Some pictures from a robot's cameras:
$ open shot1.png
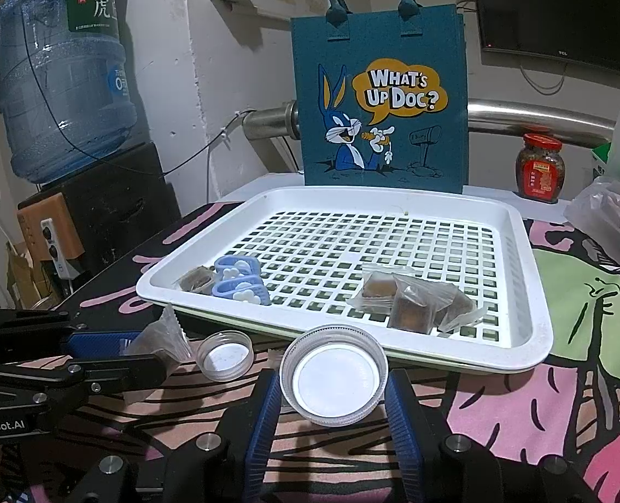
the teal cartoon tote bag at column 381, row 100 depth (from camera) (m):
0.463
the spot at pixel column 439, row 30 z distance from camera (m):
0.372
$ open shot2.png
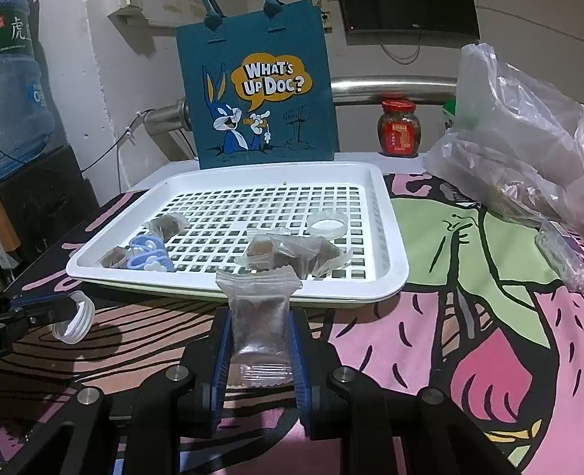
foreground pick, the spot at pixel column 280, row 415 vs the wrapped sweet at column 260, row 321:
wrapped sweet at column 260, row 321
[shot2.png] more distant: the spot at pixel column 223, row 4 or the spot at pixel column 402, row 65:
spot at pixel column 402, row 65
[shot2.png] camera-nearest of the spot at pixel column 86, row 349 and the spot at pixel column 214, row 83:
spot at pixel column 86, row 349
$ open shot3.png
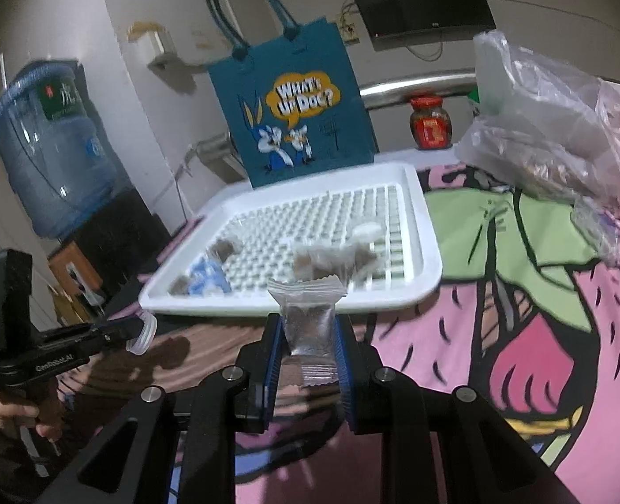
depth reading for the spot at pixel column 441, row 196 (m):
0.310
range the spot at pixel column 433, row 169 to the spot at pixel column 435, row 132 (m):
0.123
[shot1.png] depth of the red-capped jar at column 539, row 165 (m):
0.409
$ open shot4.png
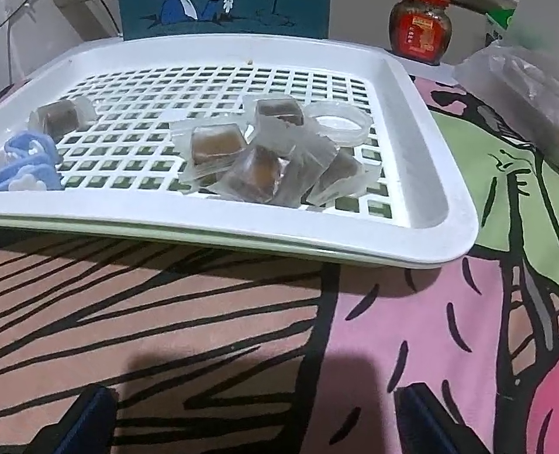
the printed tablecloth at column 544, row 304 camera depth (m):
0.140
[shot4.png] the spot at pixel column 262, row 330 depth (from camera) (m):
0.128
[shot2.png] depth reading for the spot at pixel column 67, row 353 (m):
0.185
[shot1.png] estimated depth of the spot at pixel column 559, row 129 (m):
0.421
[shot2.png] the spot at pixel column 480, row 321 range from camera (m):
0.181
